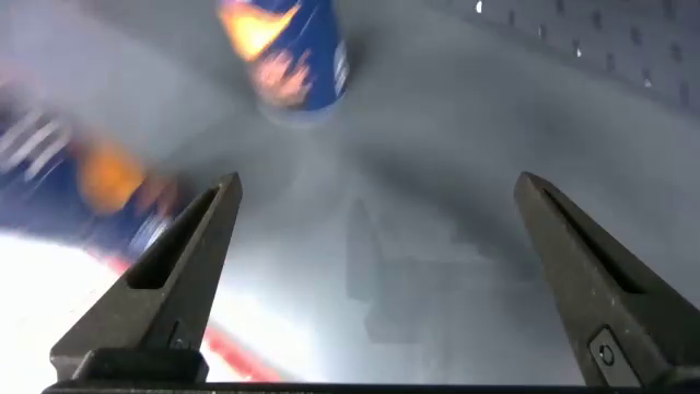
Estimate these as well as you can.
How much distance separates the camera from pixel x=491, y=165? Report lengths in metres. Return JSON.
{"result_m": 0.247}
How much distance separates the camera from pixel x=389, y=18? Report lengths in metres. Return JSON.
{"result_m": 0.290}
How much distance separates the camera from pixel x=365, y=350? Report lengths in metres. Return JSON.
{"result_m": 0.210}
How much distance separates the camera from pixel x=198, y=78? Report lengths in metres. Return JSON.
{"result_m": 0.282}
How much distance separates the camera from pixel x=399, y=362? Report lengths in metres. Return JSON.
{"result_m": 0.207}
